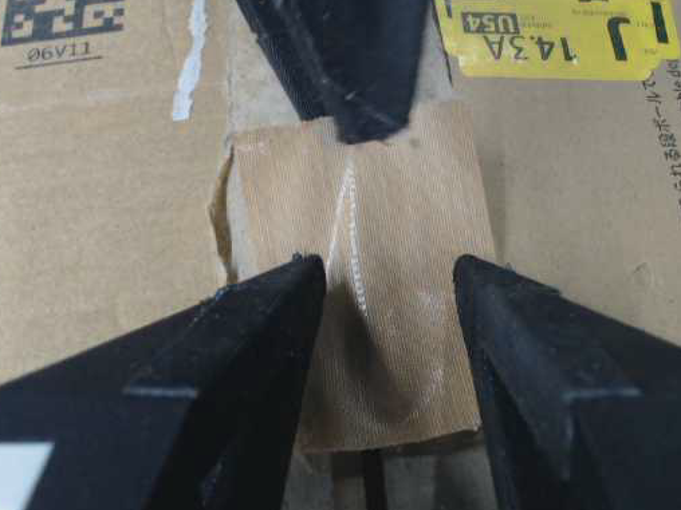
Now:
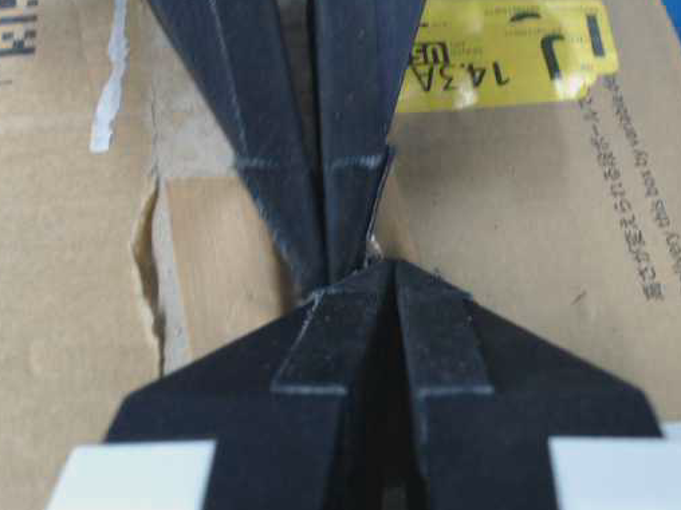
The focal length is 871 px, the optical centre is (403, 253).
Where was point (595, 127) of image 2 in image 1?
[658, 109]
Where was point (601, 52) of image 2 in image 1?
[664, 39]
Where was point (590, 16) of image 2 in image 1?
[655, 4]
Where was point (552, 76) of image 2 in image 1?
[618, 57]
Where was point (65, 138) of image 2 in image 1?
[149, 108]
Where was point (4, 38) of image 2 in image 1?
[95, 16]
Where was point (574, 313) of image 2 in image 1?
[632, 285]
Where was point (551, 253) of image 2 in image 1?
[611, 228]
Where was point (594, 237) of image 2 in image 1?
[653, 214]
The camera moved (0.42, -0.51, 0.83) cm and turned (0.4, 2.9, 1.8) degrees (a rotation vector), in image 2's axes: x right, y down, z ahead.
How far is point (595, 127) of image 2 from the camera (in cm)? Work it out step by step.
Match in image 1: (658, 109)
Lens distortion: small
Without the rotation = (658, 109) rotated by (-0.4, -2.9, -1.8) degrees = (606, 110)
Parallax in y = 110 - 127 = -17 px
Pixels from centre = 110 - 253 = -143 px
Depth = (focal length × move down - pixels from centre × move ahead) / parallax = (871 × (-0.51) - (-143) × 0.83) / (-17) = (-444.21 - (-118.69)) / (-17) = -325.52 / (-17) = 19.1 cm
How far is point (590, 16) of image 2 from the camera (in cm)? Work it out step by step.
Match in image 1: (655, 4)
Lens distortion: small
Without the rotation = (655, 4) rotated by (-0.4, -2.9, -1.8) degrees = (600, 7)
Parallax in x = 600 - 590 = 10 px
Pixels from centre = 600 - 403 = 197 px
Depth = (focal length × move right - pixels from centre × move ahead) / parallax = (871 × 0.42 - 197 × 0.83) / 10 = (365.82 - 163.51) / 10 = 202.31 / 10 = 20.2 cm
